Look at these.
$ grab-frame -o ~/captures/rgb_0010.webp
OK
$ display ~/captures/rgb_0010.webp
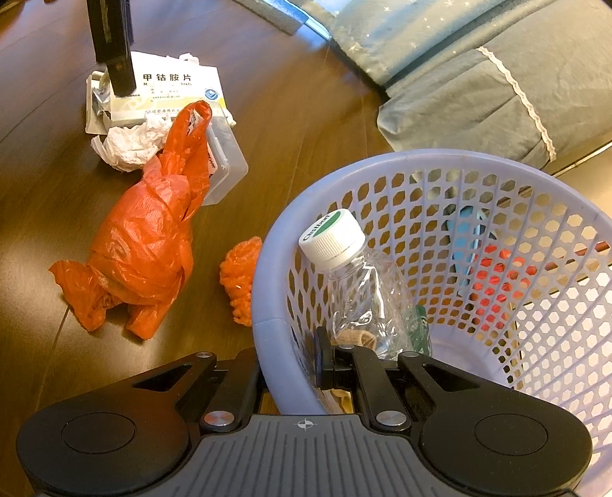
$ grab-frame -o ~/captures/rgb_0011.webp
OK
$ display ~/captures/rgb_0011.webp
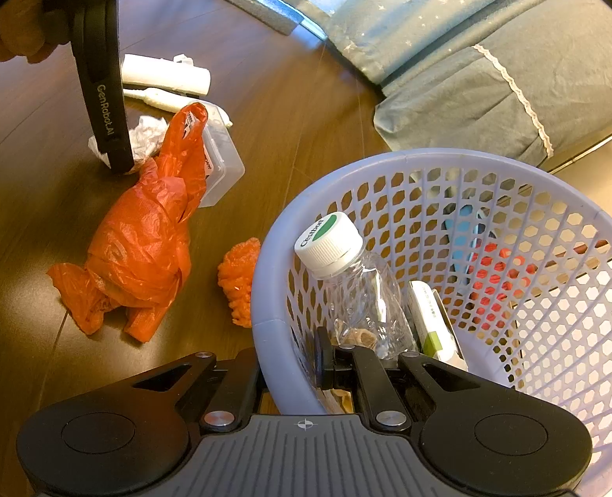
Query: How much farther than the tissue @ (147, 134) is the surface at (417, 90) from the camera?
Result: 18.5 in
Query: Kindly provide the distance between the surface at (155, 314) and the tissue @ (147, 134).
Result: 6.6 in
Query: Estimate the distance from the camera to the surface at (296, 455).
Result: 1.7 in
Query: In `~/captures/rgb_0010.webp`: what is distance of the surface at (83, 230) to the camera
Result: 7.5 in
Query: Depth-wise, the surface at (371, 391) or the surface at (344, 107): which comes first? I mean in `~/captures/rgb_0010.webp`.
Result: the surface at (371, 391)
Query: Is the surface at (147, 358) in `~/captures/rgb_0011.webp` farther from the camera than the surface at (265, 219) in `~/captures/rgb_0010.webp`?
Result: no
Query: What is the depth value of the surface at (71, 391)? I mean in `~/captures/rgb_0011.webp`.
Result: 5.4 in
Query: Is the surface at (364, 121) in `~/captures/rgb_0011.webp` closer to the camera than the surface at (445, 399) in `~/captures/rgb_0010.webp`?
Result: no
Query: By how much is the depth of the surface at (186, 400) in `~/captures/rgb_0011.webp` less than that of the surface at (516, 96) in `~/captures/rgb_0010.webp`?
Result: 18.5 in
